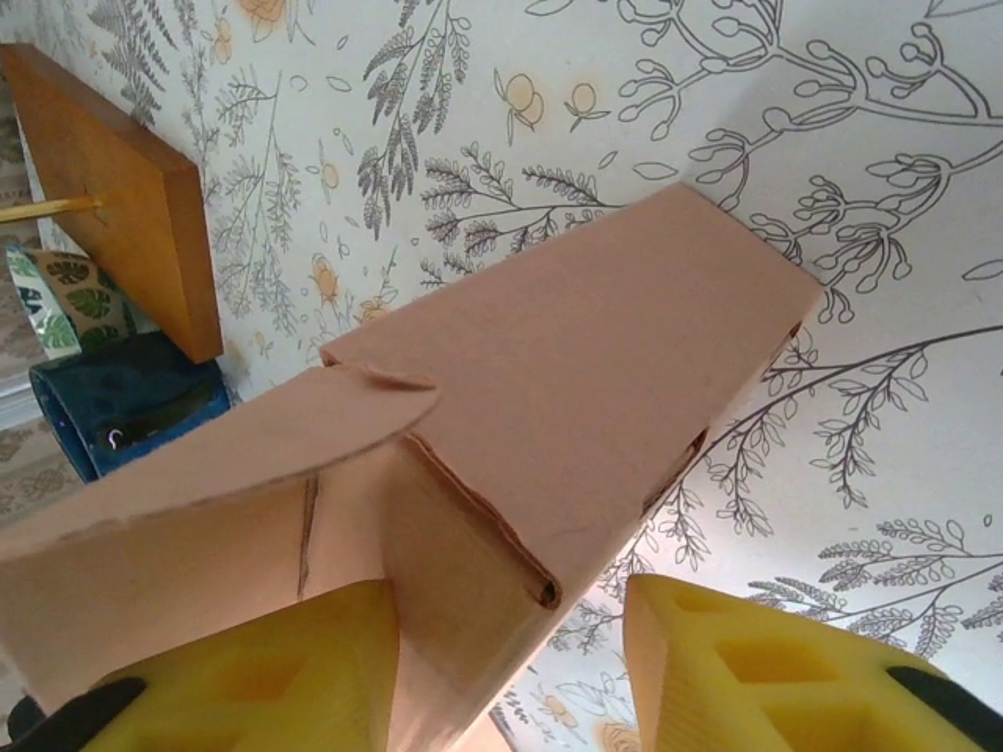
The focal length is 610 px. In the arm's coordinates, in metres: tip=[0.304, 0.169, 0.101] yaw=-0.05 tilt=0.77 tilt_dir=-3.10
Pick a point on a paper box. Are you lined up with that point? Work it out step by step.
Paper box: at (583, 367)
Where the gripper would land if it went straight down: (513, 608)
Gap right in the picture: about -0.005 m (as if seen from straight overhead; perspective puts the point's pixel right of the landing spot)
Gap up in the picture: about 0.032 m
Picture right, in the arm's axes = (cos(yaw), sin(yaw)) = (cos(-0.05), sin(-0.05)) = (0.999, -0.050)
Picture up, in the arm's axes = (-sin(yaw), cos(yaw)) = (0.050, 0.999)
Move = gap right * picture right + gap up * picture up = -0.005 * (0.999, -0.050) + 0.032 * (0.050, 0.999) = (-0.003, 0.032) m
New position = tip + move = (0.304, 0.169) + (-0.003, 0.032) = (0.301, 0.201) m
Distance to move = sqrt((-0.003)^2 + 0.032^2) = 0.032 m
Lined up (within 0.02 m)? 0.032 >= 0.02, so no
